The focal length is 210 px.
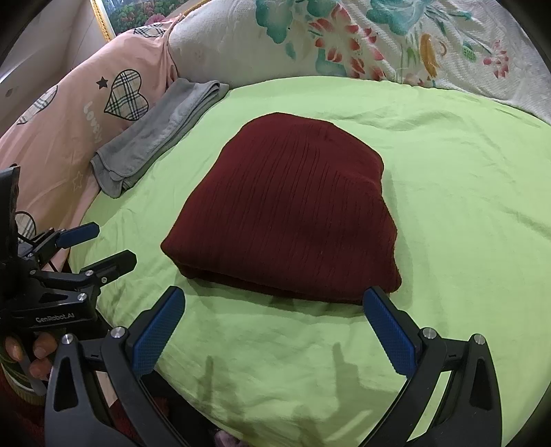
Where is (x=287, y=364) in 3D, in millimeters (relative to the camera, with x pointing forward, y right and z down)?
(152, 13, 120)

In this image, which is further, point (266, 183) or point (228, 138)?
point (228, 138)

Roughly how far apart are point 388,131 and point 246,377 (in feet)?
1.371

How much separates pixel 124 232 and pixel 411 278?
1.463ft

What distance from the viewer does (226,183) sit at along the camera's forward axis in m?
0.201

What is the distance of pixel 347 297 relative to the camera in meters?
0.149

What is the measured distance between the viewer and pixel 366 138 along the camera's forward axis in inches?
12.44

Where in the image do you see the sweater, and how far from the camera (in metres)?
[289,213], 0.179 metres

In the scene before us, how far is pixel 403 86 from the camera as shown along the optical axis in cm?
35.7

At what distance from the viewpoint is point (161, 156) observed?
487mm

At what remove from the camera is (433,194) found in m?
0.201

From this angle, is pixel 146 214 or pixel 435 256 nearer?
pixel 435 256

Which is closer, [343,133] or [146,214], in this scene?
[343,133]

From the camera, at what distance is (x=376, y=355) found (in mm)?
130

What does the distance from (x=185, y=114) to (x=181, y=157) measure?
0.186 metres

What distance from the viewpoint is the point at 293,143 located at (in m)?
0.233

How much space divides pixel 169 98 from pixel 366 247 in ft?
2.610

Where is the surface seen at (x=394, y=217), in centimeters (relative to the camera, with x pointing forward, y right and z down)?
(20.6, 13.5, -0.9)
